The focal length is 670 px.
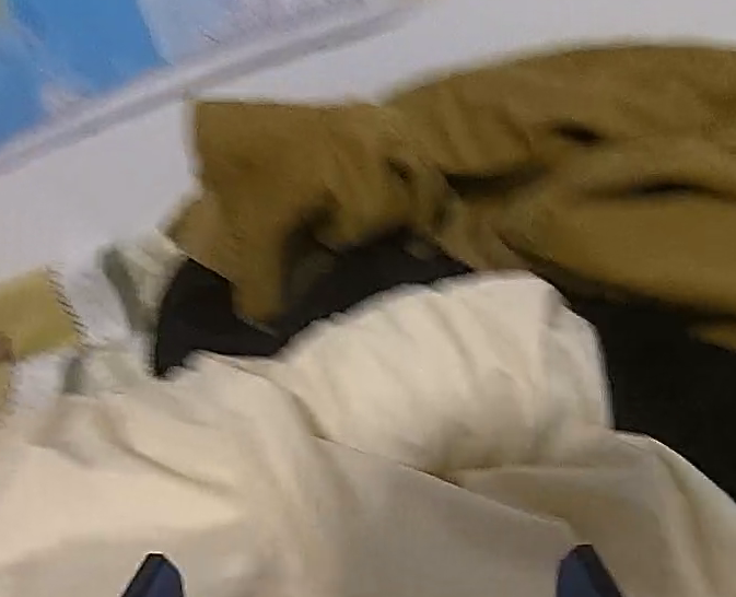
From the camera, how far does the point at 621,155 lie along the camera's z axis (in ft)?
0.699

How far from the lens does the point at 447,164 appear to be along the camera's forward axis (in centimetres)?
30.9

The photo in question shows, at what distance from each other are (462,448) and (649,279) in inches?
3.03

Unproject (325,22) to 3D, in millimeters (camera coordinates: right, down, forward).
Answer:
(-26, -175, 398)

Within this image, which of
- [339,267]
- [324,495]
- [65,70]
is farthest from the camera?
[65,70]

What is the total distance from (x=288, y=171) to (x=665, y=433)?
0.177m

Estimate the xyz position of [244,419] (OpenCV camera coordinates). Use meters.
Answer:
(-0.038, 0.037, 0.204)

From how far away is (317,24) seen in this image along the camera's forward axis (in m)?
0.400

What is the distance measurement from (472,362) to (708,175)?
10.2 centimetres

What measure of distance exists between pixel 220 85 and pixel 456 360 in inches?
11.97

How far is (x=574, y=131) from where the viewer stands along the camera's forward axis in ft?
0.941

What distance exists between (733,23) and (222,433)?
37.0 cm

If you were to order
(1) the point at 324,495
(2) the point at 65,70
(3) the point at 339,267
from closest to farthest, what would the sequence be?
(1) the point at 324,495 < (3) the point at 339,267 < (2) the point at 65,70

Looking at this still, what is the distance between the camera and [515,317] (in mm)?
206

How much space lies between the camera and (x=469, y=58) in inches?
15.53

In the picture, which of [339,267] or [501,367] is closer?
[501,367]

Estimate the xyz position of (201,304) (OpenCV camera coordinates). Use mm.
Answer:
(-90, 2, 358)

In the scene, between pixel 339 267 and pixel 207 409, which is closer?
pixel 207 409

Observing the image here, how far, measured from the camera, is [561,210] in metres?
0.212

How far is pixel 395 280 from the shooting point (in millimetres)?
290

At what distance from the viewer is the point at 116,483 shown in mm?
200

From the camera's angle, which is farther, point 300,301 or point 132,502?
point 300,301

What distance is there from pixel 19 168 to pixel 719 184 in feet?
1.596
